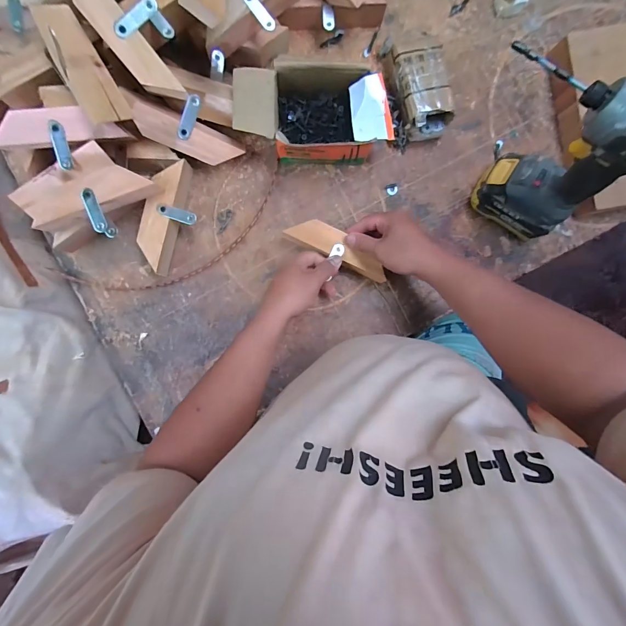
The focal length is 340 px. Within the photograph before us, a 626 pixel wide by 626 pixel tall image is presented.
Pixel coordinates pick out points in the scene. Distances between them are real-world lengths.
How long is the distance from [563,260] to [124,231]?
61.17 inches

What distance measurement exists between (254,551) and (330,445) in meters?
0.075

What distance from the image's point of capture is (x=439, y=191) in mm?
513

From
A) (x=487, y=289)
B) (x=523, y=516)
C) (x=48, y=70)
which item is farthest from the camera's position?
(x=48, y=70)

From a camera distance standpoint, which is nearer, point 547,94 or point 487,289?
point 487,289

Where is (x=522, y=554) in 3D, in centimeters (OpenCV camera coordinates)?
(9.2, 10.6, 14.8)

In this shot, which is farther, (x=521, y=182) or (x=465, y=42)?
(x=465, y=42)

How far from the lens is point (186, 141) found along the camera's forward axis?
17.83 inches

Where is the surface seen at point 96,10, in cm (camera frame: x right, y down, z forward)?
(-23.2, -32.4, 36.2)

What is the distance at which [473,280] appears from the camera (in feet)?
1.227

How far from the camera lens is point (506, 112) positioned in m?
0.518

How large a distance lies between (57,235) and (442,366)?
1.673ft

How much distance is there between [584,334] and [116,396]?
0.607 m

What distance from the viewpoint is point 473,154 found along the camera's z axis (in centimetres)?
51.2

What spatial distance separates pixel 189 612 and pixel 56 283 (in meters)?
0.554

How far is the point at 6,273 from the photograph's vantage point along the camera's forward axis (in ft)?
1.591

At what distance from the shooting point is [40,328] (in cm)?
48.9

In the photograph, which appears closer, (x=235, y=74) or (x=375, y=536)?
(x=375, y=536)

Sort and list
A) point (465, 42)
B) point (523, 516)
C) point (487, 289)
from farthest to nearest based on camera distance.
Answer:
point (465, 42)
point (487, 289)
point (523, 516)

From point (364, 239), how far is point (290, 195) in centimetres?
14.5

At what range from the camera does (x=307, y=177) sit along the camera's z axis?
20.04 inches

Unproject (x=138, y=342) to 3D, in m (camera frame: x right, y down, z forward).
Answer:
(-0.257, 0.044, 0.498)

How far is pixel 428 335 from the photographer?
0.685 metres
